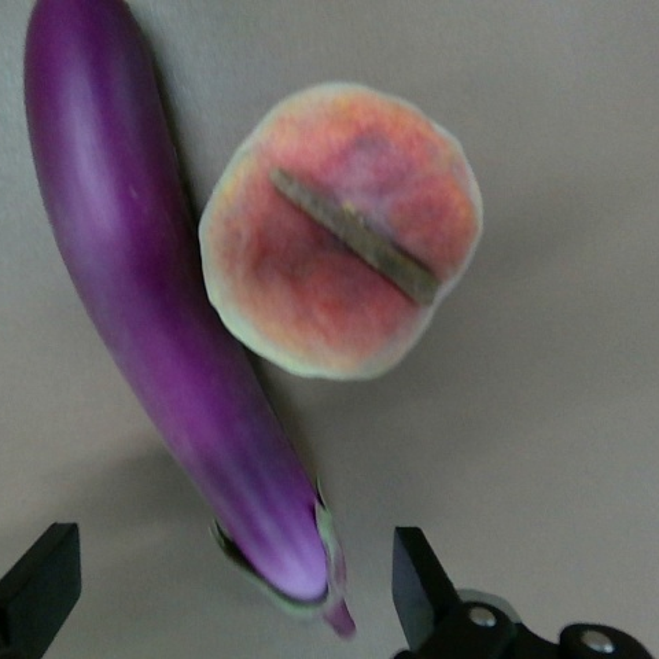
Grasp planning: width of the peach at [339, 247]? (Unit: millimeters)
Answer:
Looks like 68 mm.
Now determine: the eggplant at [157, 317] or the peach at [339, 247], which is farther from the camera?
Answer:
The eggplant lies farther out.
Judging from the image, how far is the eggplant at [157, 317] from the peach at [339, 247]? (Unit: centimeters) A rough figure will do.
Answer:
6 cm
